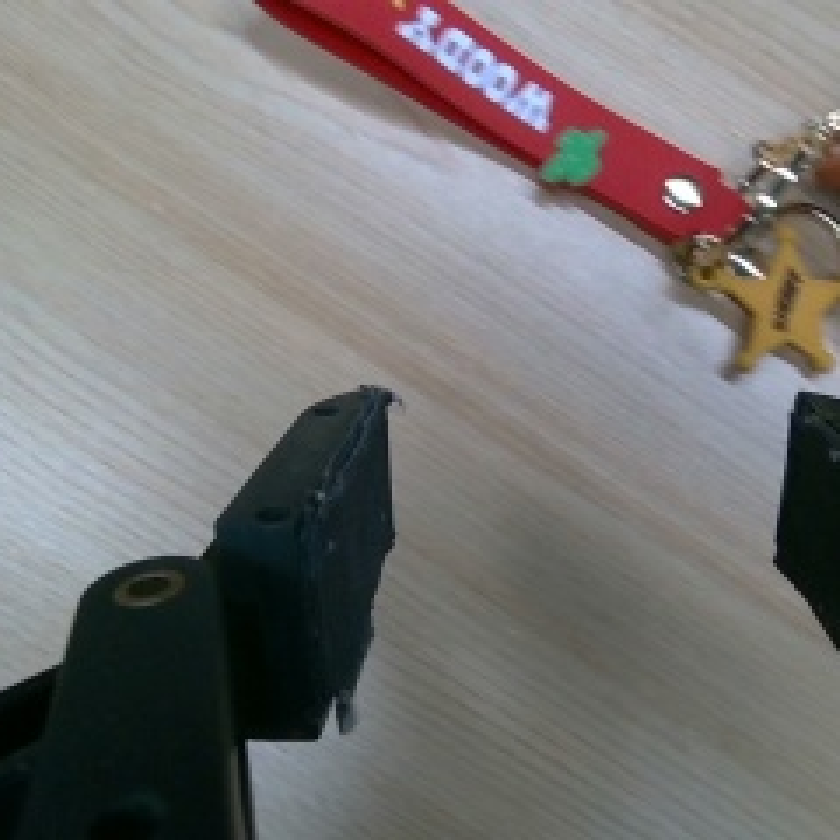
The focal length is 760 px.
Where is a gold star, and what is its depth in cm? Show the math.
Position in the image: (785, 299)
Endpoints: (761, 262), (823, 368)
Apparent size = sqrt((823 - 761)^2 + (368 - 262)^2) = 123 px
Physical size: about 2.4 cm
Depth = focal length * physical size / apparent size = 760 * 2.4 / 123 = 14.8 cm
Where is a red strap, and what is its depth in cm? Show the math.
Position in the image: (414, 43)
Endpoints: (484, 138), (530, 60)
Apparent size = sqrt((530 - 484)^2 + (138 - 60)^2) = 91 px
Physical size: about 1.7 cm
Depth = focal length * physical size / apparent size = 760 * 1.7 / 91 = 14.2 cm
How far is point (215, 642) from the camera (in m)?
0.062
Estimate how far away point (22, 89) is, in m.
0.146
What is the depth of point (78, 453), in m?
0.138
